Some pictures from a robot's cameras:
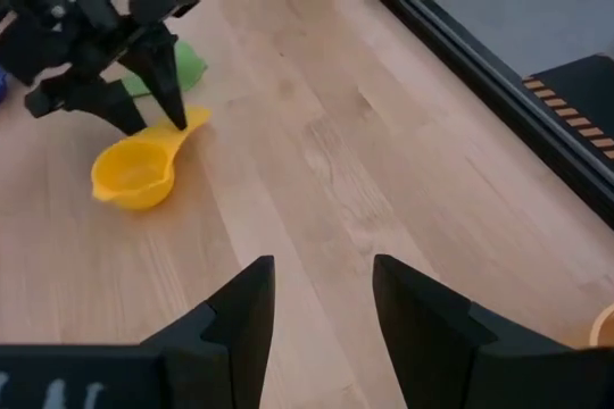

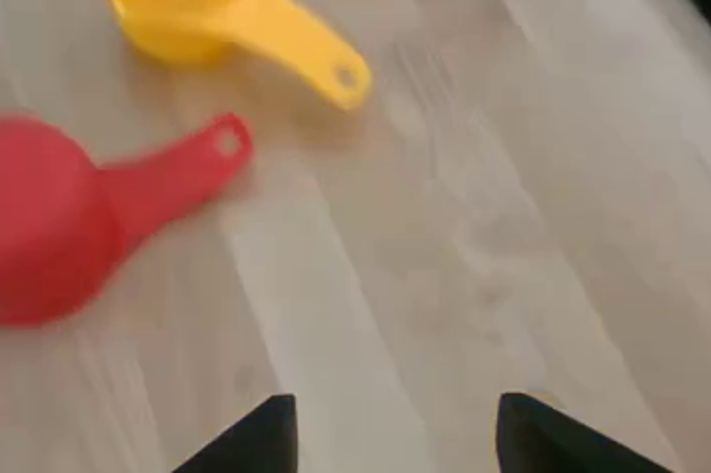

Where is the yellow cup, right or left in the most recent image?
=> left
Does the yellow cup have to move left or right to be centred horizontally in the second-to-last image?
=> right
